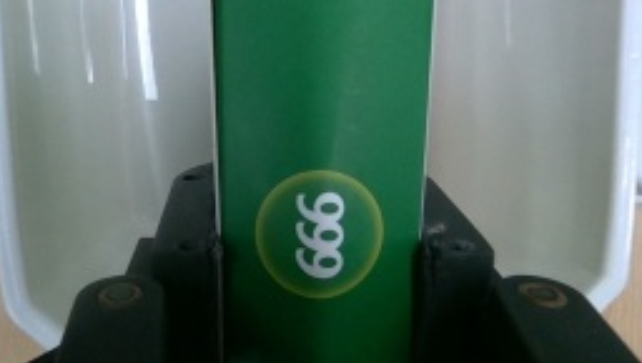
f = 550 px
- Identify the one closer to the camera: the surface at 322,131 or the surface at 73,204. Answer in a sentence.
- Of the surface at 322,131 and the surface at 73,204, the one in front from the camera's view is the surface at 322,131.
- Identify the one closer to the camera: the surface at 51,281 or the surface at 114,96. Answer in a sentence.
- Of the surface at 51,281 and the surface at 114,96, the one in front from the camera's view is the surface at 51,281.
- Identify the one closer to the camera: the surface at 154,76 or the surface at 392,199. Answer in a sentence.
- Of the surface at 154,76 and the surface at 392,199, the one in front from the camera's view is the surface at 392,199.
